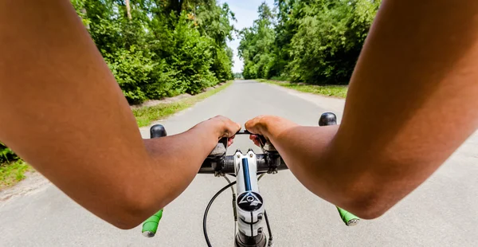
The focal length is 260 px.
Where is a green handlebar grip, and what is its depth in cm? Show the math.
Position in the image: (151, 225)
Endpoints: (144, 236), (161, 209)
Size in the image = sqrt((161 - 144)**2 + (236 - 209)**2) = 32 px
Real size ~ 4.5 cm
Distance = focal length * real size / size in the image = 260 * 4.5 / 32 = 36.6 cm
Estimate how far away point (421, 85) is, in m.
0.164
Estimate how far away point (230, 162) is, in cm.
41.3
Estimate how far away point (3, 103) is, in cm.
16.4
